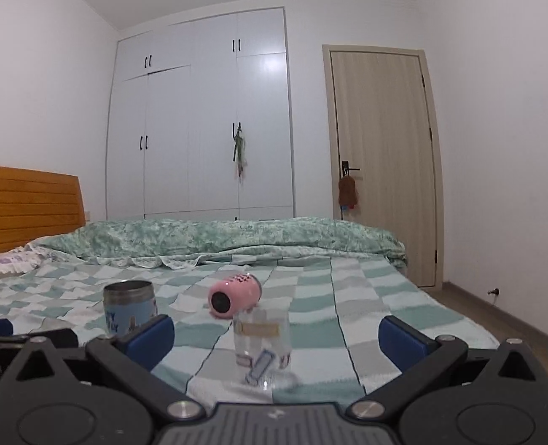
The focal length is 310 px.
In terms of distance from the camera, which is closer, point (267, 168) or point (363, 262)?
point (363, 262)

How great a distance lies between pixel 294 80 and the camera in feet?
7.91

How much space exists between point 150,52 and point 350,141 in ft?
6.78

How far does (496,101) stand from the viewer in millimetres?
1432

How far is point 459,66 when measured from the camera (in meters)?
1.79

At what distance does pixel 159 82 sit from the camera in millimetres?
2543

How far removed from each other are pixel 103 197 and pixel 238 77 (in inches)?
63.10

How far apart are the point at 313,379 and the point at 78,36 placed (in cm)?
303.6

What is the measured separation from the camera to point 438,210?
7.556ft

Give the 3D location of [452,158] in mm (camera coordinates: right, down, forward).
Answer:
(1388, -520, 2142)

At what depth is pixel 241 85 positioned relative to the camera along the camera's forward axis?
2459mm

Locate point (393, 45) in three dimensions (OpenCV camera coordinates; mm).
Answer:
(1038, -1581, 2307)

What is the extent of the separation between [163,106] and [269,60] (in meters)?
1.00

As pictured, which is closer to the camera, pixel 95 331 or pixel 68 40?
pixel 95 331

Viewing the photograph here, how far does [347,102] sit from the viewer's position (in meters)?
2.37

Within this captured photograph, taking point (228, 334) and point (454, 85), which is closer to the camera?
point (228, 334)

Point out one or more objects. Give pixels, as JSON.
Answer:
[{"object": "clear cup", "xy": [261, 344]}]

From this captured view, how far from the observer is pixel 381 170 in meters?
2.35
